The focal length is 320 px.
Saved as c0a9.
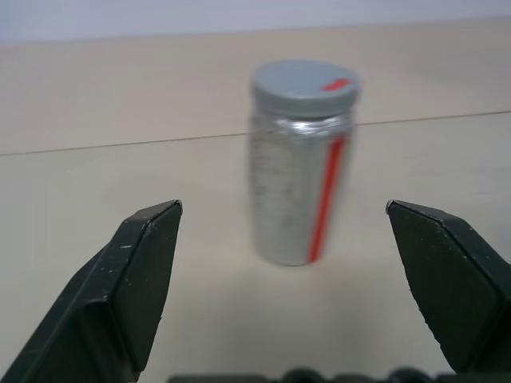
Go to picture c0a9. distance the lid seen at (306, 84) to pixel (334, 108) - 18 millimetres
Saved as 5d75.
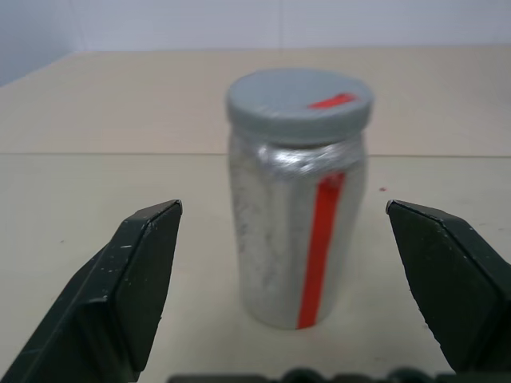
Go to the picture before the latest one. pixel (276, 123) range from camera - 149 millimetres
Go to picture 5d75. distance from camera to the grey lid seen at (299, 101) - 104 millimetres
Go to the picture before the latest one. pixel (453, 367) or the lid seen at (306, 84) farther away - The lid seen at (306, 84)
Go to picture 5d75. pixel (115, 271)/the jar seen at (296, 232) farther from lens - The jar seen at (296, 232)
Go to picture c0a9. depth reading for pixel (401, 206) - 95 millimetres
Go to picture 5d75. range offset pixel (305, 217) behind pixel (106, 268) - 52 millimetres
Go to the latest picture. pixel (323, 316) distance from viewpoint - 152 millimetres
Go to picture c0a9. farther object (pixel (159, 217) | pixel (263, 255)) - Pixel (263, 255)
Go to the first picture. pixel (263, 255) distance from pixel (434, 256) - 133 millimetres
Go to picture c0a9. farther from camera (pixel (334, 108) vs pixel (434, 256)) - Pixel (334, 108)
